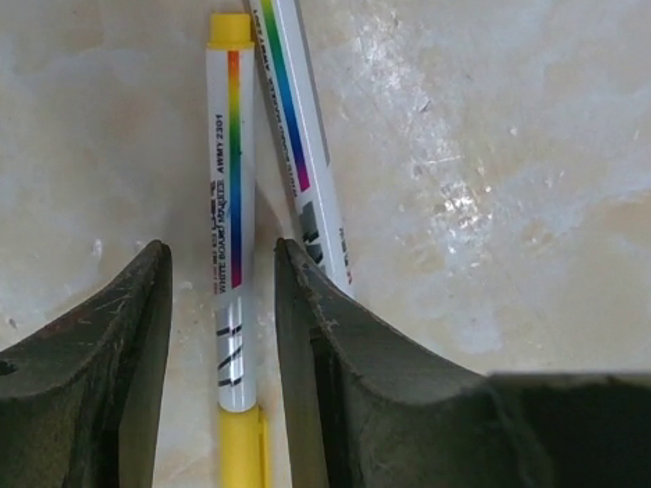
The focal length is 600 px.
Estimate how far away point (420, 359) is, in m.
0.079
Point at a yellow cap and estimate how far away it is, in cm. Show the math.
Pixel: (241, 458)
Edge pixels: (220, 452), (266, 451)
Size in the image = sqrt((266 - 220)^2 + (452 - 451)^2) = 46 px
Actual size: about 1.3 cm
Depth = focal length * actual size / size in the image = 600 * 1.3 / 46 = 17.0 cm
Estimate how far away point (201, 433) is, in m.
0.169
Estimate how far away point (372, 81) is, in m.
0.143
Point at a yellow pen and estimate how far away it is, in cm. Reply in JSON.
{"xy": [231, 180], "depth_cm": 14.1}
